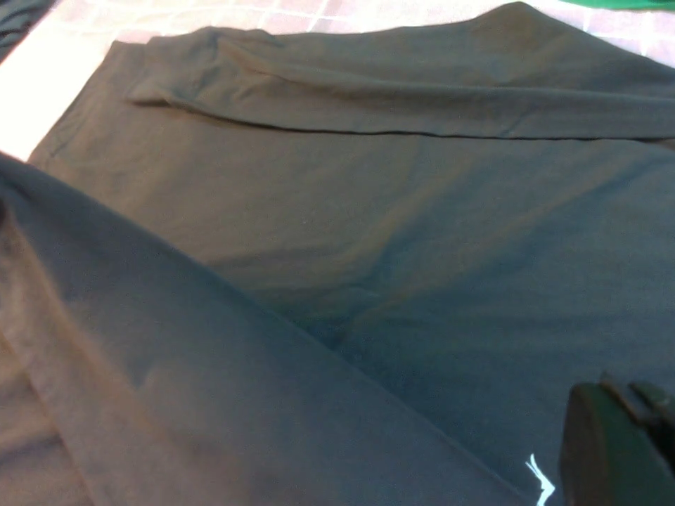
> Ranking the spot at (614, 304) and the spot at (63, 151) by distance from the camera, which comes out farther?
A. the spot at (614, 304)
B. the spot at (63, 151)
B
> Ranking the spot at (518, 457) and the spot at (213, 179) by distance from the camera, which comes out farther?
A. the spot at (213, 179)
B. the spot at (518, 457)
A
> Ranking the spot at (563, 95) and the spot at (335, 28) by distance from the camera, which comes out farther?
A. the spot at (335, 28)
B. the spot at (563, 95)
A
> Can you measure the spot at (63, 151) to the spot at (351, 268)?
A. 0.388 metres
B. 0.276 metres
B
